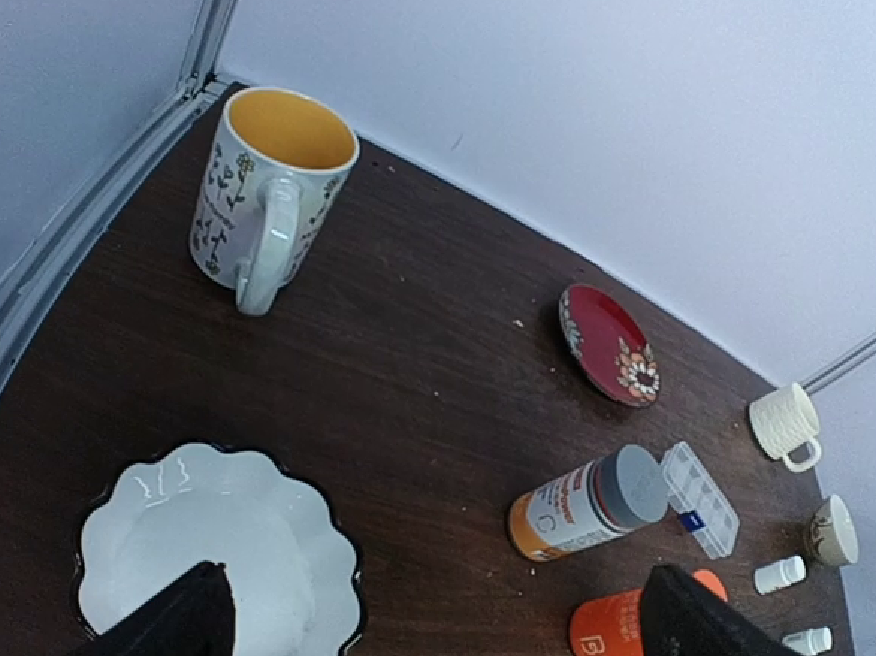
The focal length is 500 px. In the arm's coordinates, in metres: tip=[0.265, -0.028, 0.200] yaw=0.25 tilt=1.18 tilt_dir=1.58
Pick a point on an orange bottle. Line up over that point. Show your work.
Orange bottle: at (604, 623)
Spot straight below the gripper: (259, 638)
Error right in the picture: about 0.221 m
Error up in the picture: about 0.019 m
Picture right, in the arm's axes = (cos(yaw), sin(yaw)) = (cos(0.25), sin(0.25)) = (0.969, 0.247)
Picture up, in the arm's axes = (-sin(yaw), cos(yaw)) = (-0.247, 0.969)
Move = error right * picture right + error up * picture up = 0.221 * (0.969, 0.247) + 0.019 * (-0.247, 0.969) = (0.209, 0.073) m
Goal = tip + move = (0.265, -0.028) + (0.209, 0.073) = (0.474, 0.045) m
Distance to move = sqrt(0.209^2 + 0.073^2) = 0.221 m
Lined up before moving (within 0.02 m)? 0.221 >= 0.02, so no
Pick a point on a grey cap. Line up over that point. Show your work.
Grey cap: at (634, 489)
Spot straight below the gripper: (259, 638)
Error right in the picture: about 0.181 m
Error up in the picture: about 0.088 m
Picture right, in the arm's axes = (cos(yaw), sin(yaw)) = (cos(0.25), sin(0.25)) = (0.969, 0.247)
Picture up, in the arm's axes = (-sin(yaw), cos(yaw)) = (-0.247, 0.969)
Move = error right * picture right + error up * picture up = 0.181 * (0.969, 0.247) + 0.088 * (-0.247, 0.969) = (0.154, 0.130) m
Goal = tip + move = (0.265, -0.028) + (0.154, 0.130) = (0.419, 0.102) m
Distance to move = sqrt(0.154^2 + 0.130^2) = 0.202 m
Lined up before moving (within 0.02 m)? 0.202 >= 0.02, so no
